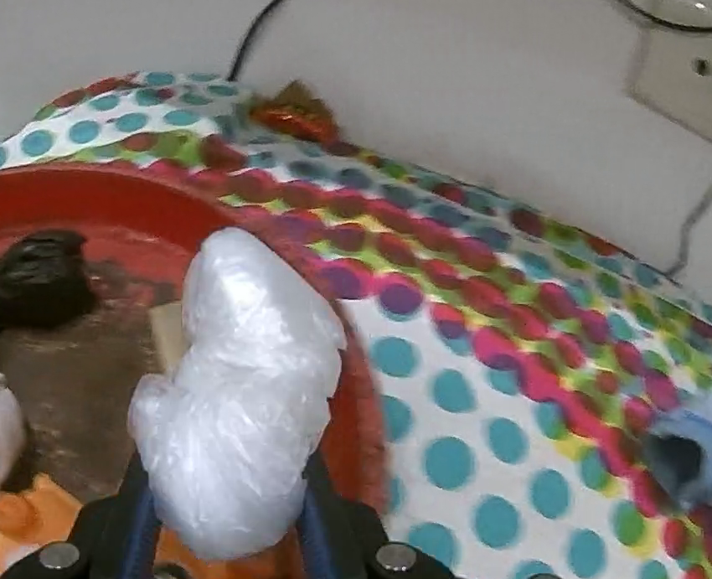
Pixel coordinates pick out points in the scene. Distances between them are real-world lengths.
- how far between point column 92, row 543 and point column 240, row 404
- approx 4 centimetres
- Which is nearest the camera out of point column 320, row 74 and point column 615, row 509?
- Point column 615, row 509 is closest.
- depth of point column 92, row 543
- Roughly 7 centimetres.
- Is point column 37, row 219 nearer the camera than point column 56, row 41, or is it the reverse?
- Point column 37, row 219.
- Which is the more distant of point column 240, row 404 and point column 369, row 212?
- I'd go with point column 369, row 212.
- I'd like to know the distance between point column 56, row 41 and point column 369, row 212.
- Roughly 39 centimetres.
